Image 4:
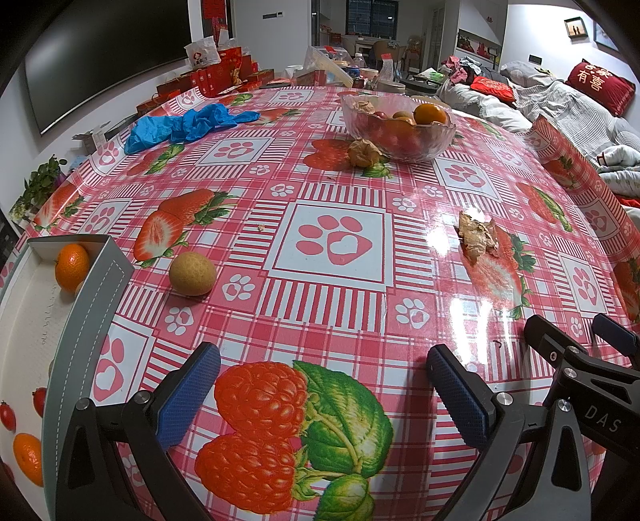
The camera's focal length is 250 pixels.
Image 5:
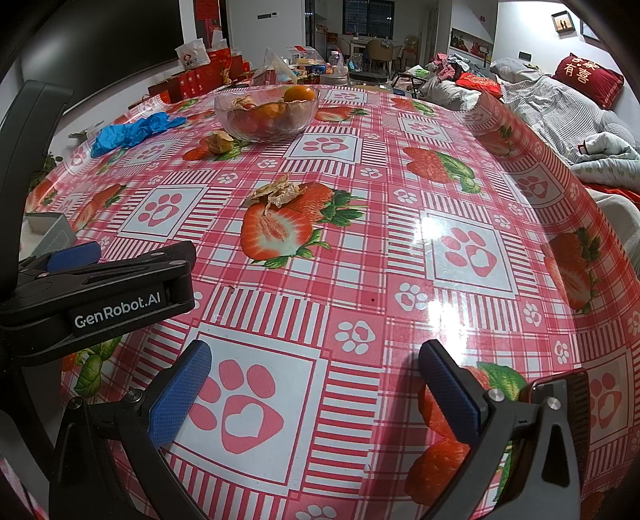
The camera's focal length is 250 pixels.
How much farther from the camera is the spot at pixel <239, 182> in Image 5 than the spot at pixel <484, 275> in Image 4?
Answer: 0.056 m
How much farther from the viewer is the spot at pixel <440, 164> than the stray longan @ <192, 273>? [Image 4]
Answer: 0.112 m
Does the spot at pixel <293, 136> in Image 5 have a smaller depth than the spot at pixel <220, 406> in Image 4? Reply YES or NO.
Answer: NO
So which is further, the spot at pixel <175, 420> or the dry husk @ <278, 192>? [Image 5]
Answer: the dry husk @ <278, 192>
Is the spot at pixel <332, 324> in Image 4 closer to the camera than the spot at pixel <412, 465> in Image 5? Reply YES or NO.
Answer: NO
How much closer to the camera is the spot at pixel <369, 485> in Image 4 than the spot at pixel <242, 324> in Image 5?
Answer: 0.046 m
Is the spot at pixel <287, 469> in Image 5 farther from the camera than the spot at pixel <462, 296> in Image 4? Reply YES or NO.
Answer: NO
